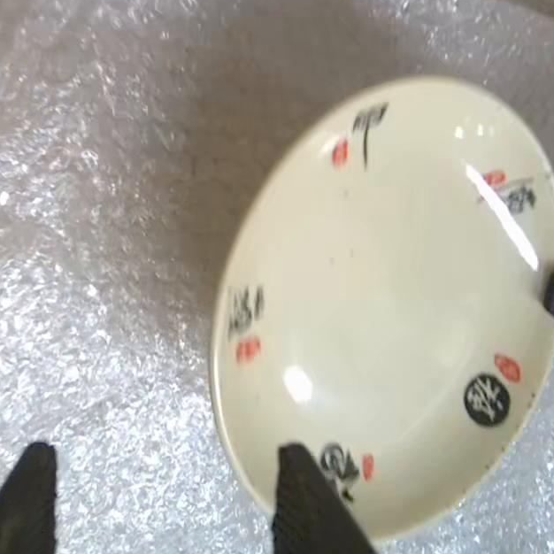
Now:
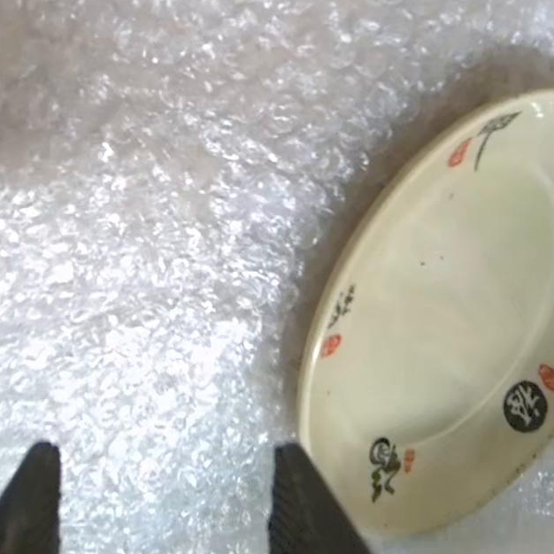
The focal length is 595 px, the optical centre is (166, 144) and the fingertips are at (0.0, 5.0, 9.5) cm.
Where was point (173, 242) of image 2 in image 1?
[145, 344]
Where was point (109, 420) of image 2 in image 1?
[114, 480]
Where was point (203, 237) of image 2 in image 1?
[165, 338]
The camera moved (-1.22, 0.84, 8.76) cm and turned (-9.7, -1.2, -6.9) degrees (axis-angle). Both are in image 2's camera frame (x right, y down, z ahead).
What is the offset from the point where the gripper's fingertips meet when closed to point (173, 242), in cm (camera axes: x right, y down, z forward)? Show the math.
In image 1: (145, 344)
Lens distortion: small
Corrected for the turn = (145, 344) rotated by (9.7, 1.2, 6.9) degrees = (141, 234)
Parallax in x = 141 - 173 = -32 px
Pixels from centre = 141 - 166 = -25 px
Depth = (focal length · move right - pixels from centre · move ahead) / parallax = (595 · (-1.22) - (-25) · 8.76) / (-32) = (-725.9 - (-219)) / (-32) = -506.9 / (-32) = 15.8 cm
Right of the camera = (x - centre x) · depth / focal length = (173 - 166) · 15.8 / 595 = 0.2 cm
Down from the camera = (y - centre y) · depth / focal length = (242 - 144) · 15.8 / 595 = 2.6 cm
From the fingertips = (right, down, depth) - fingertips = (0.2, 2.6, 15.8) - (0.0, 5.0, 9.5) = (0.2, -2.4, 6.3) cm
Between the fingers? no
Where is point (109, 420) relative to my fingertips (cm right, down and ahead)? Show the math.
In image 1: (114, 480)
Lens distortion: small, but non-square pixels can throw off triangulation
Depth by eye ≈ 16.5 cm
Right of the camera ≈ -1.6 cm
Down from the camera ≈ 7.2 cm
From the fingertips = (right, down, depth) - fingertips = (-1.6, 7.2, 16.5) - (0.0, 5.0, 9.5) = (-1.6, 2.2, 7.0) cm
Between the fingers? no
